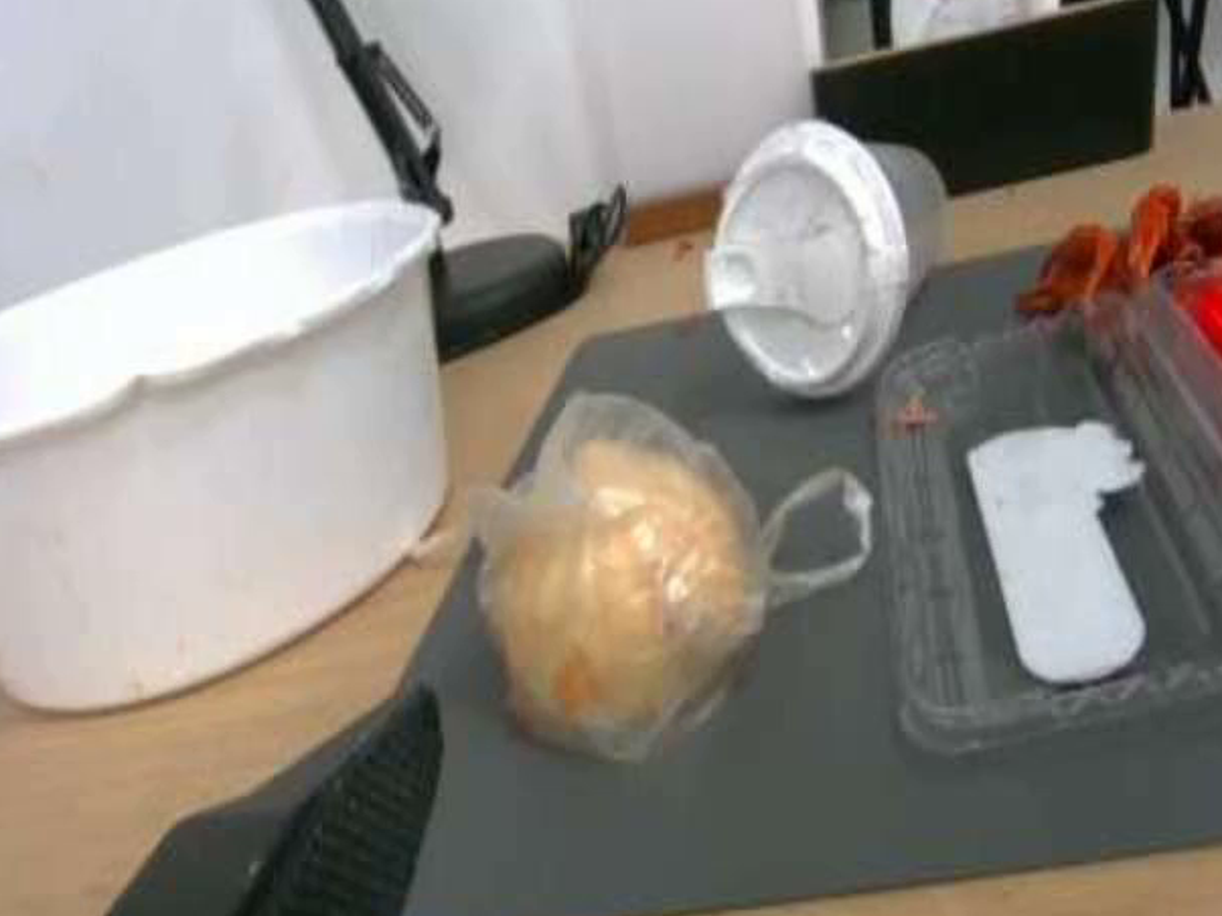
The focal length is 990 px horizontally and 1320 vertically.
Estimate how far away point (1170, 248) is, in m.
0.44
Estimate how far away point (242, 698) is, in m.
0.36
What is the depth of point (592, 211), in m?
0.76
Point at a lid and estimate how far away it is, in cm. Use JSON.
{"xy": [809, 248], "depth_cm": 42.2}
